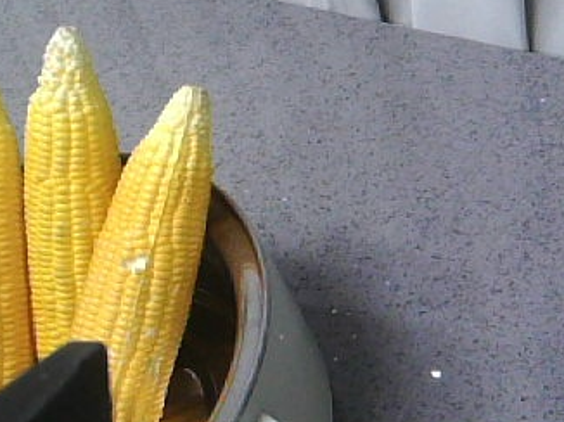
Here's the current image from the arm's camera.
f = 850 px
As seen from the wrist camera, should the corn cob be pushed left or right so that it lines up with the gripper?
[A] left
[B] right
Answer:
[B]
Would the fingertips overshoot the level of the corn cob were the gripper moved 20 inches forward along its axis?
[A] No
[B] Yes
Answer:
[B]
